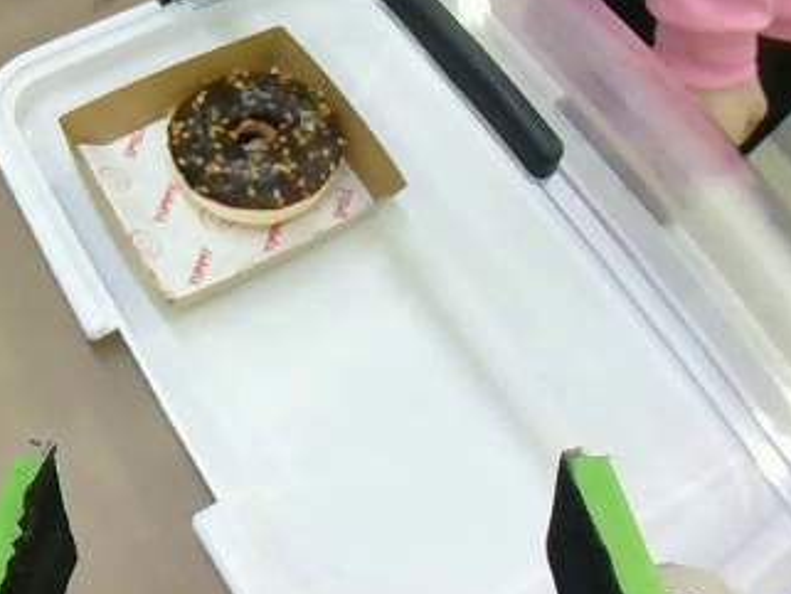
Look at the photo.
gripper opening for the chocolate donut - 9.2 centimeters
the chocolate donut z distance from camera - 47.6 centimeters
